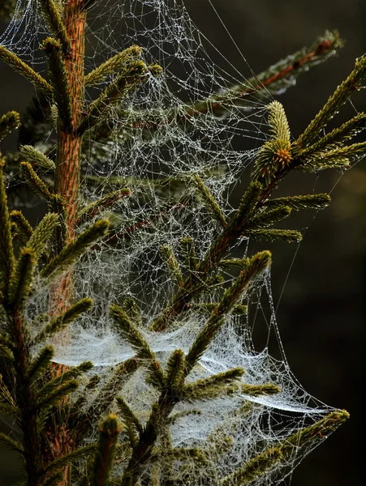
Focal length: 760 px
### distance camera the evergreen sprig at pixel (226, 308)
79.0 centimetres from the camera.

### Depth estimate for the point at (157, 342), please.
The point at (157, 342) sits about 93.6 centimetres away.

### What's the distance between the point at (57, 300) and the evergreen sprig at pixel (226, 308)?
Best guess: 25.5 centimetres.

